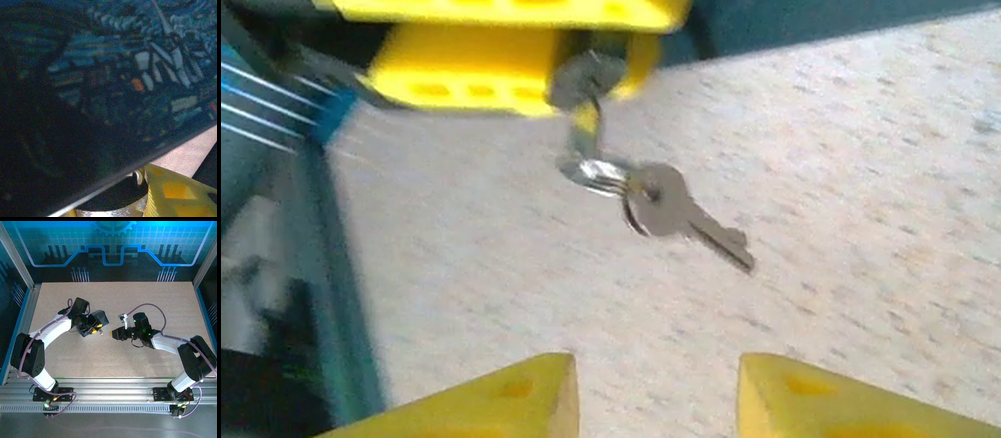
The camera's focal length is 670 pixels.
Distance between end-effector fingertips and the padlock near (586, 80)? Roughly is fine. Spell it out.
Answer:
seventy-six millimetres
